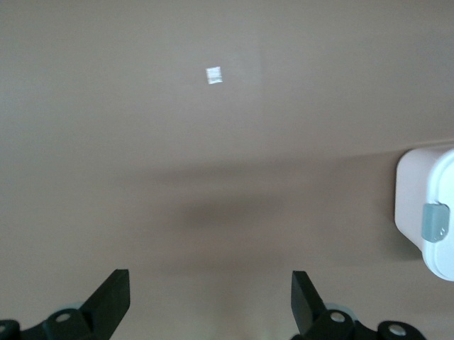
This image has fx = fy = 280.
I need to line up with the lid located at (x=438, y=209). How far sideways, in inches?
right: 13.6 inches
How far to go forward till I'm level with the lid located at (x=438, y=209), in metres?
0.271 metres
